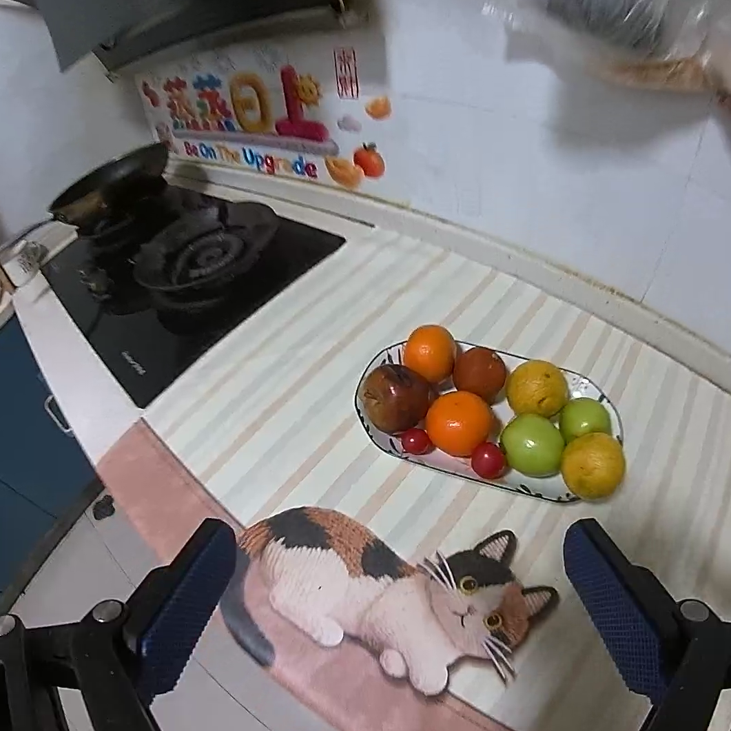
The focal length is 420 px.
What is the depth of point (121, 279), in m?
0.64
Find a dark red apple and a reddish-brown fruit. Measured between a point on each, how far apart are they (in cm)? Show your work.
Dark red apple: at (395, 398), depth ≈ 38.5 cm
Reddish-brown fruit: at (479, 374), depth ≈ 40.7 cm
Offset in the image plane ≈ 8.5 cm
Depth offset = 40.7 - 38.5 = 2.2 cm
Distance = sqrt(offset in the image plane^2 + depth offset^2) = sqrt(8.5^2 + 2.2^2) = 8.8 cm
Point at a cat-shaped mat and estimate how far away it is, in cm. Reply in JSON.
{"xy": [388, 588], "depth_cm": 34.6}
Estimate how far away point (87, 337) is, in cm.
55.6
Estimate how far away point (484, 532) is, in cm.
37.2
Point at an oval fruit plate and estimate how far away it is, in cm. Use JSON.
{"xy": [585, 387], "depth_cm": 43.1}
